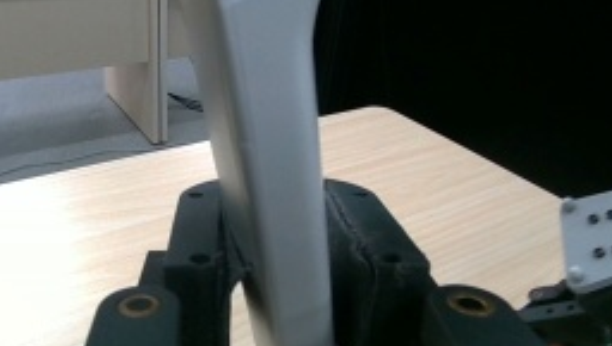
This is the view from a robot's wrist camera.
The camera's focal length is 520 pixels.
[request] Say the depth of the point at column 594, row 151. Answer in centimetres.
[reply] 120.5 centimetres
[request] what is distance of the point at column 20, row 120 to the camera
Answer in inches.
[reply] 76.5 inches
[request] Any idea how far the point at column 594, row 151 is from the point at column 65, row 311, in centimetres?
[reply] 116.7 centimetres
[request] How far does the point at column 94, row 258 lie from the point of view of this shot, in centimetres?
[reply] 40.3 centimetres
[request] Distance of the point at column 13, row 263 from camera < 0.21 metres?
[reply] no
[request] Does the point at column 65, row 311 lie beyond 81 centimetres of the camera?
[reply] no
